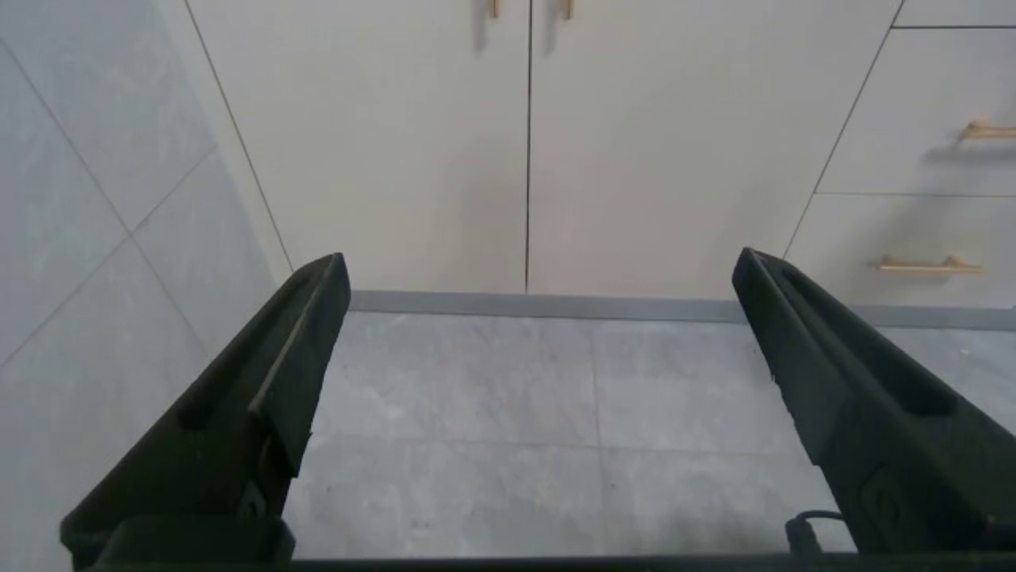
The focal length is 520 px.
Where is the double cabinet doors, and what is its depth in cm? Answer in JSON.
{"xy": [667, 127], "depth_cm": 70.4}
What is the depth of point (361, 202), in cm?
82.5
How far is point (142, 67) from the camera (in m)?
0.61
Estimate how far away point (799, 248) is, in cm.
83.2
